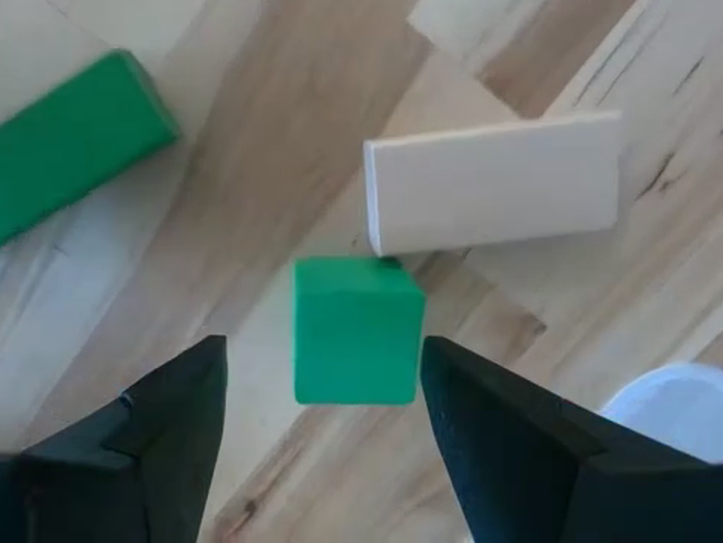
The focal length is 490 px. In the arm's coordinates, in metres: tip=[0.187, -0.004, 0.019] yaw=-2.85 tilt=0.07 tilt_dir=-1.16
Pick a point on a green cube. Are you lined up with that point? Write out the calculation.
Green cube: pixel (357, 328)
Spot straight below the gripper: (332, 348)
Gap right in the picture ≈ 0.006 m
Gap up in the picture ≈ 0.005 m
Picture right, in the arm's axes = (cos(yaw), sin(yaw)) = (cos(-2.85), sin(-2.85)) = (-0.958, -0.287)
Picture up, in the arm's axes = (-sin(yaw), cos(yaw)) = (0.287, -0.958)
Move = gap right × picture right + gap up × picture up = 0.006 × (-0.958, -0.287) + 0.005 × (0.287, -0.958) = (-0.004, -0.007) m
New position = tip + move = (0.187, -0.004) + (-0.004, -0.007) = (0.183, -0.011) m
Length of the move = √((-0.004)² + (-0.007)²) = 0.008 m
Lined up (within 0.02 m)? 0.008 < 0.02, so yes
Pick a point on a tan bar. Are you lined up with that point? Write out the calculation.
Tan bar: pixel (493, 180)
Spot straight below the gripper: (332, 348)
Gap right in the picture ≈ 0.043 m
Gap up in the picture ≈ 0.037 m
Picture right, in the arm's axes = (cos(yaw), sin(yaw)) = (cos(-2.85), sin(-2.85)) = (-0.958, -0.287)
Picture up, in the arm's axes = (-sin(yaw), cos(yaw)) = (0.287, -0.958)
Move = gap right × picture right + gap up × picture up = 0.043 × (-0.958, -0.287) + 0.037 × (0.287, -0.958) = (-0.031, -0.048) m
New position = tip + move = (0.187, -0.004) + (-0.031, -0.048) = (0.156, -0.052) m
Length of the move = √((-0.031)² + (-0.048)²) = 0.057 m
Lined up (within 0.02 m)? 0.057 ≥ 0.02, so no
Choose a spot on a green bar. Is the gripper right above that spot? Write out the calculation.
Green bar: pixel (30, 160)
Spot straight below the gripper: (332, 348)
Gap right in the picture ≈ -0.074 m
Gap up in the picture ≈ 0.043 m
Picture right, in the arm's axes = (cos(yaw), sin(yaw)) = (cos(-2.85), sin(-2.85)) = (-0.958, -0.287)
Picture up, in the arm's axes = (-sin(yaw), cos(yaw)) = (0.287, -0.958)
Move = gap right × picture right + gap up × picture up = -0.074 × (-0.958, -0.287) + 0.043 × (0.287, -0.958) = (0.083, -0.020) m
New position = tip + move = (0.187, -0.004) + (0.083, -0.020) = (0.270, -0.024) m
Length of the move = √(0.083² + (-0.020)²) = 0.085 m
Lined up (within 0.02 m)? 0.085 ≥ 0.02, so no
